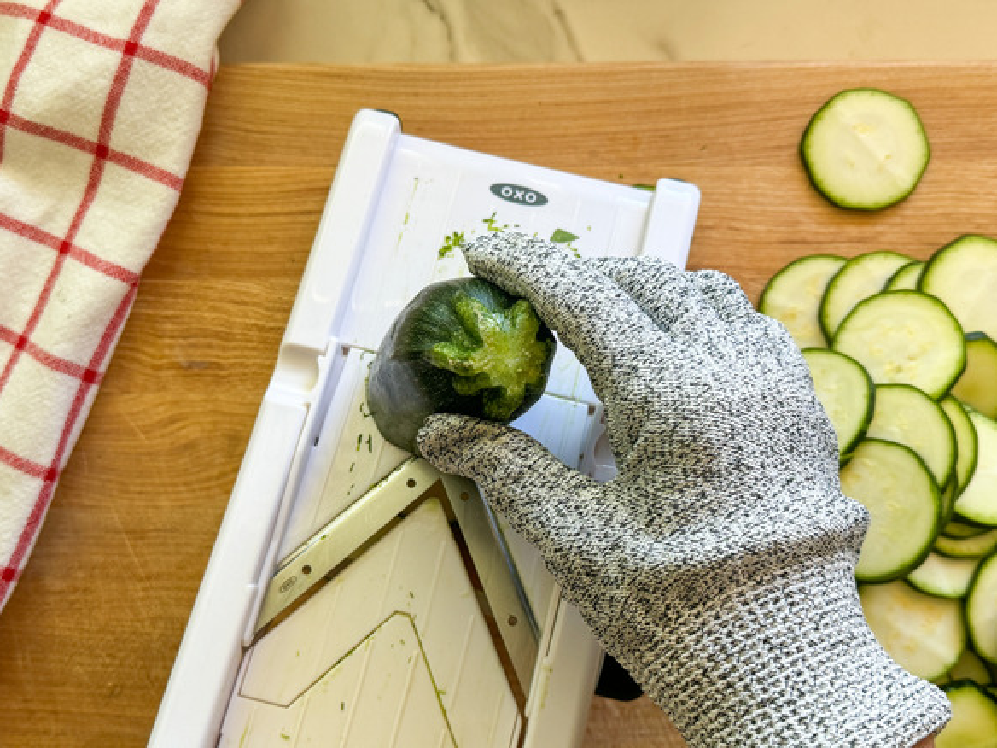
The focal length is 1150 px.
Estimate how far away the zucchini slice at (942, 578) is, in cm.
45.4
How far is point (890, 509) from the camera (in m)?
0.433
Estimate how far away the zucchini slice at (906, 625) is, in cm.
44.9
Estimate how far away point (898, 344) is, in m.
0.454
